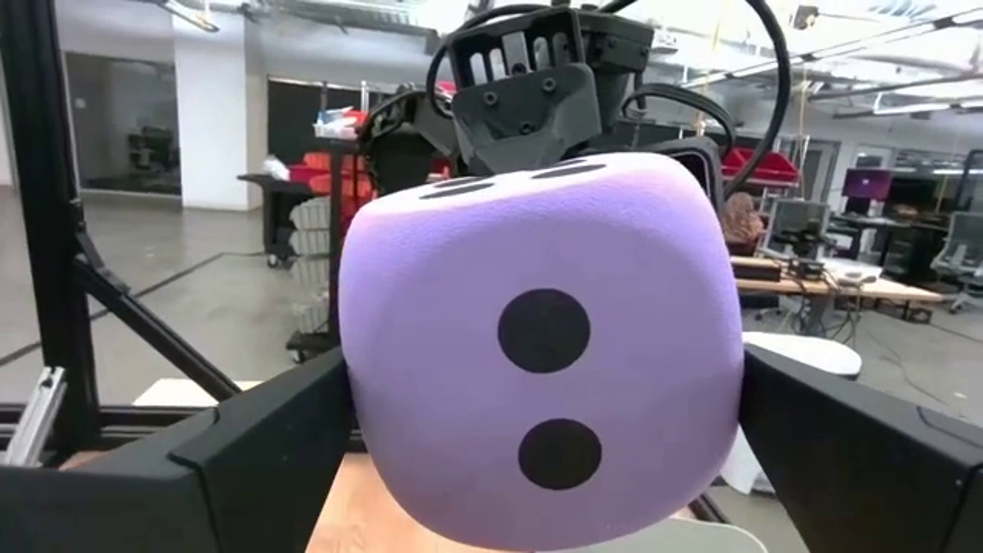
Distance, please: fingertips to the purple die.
2.1 cm, roughly.

